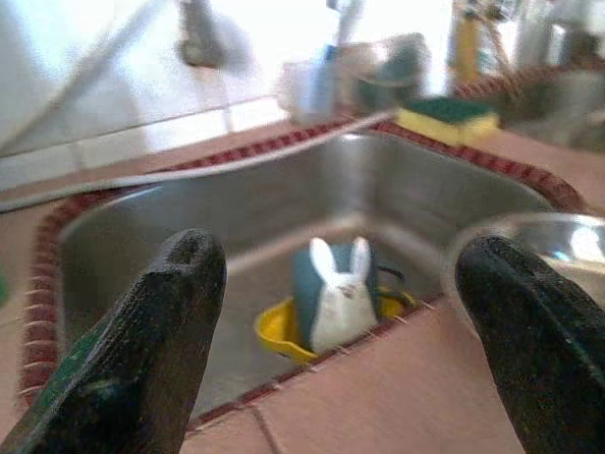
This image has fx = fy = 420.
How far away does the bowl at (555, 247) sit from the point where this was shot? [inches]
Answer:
9.7
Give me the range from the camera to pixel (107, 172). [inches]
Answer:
18.9
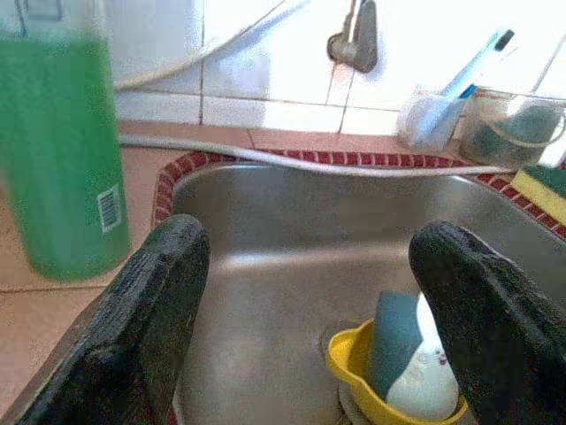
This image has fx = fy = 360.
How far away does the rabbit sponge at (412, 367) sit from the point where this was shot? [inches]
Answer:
11.1
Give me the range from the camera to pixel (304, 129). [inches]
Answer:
18.9
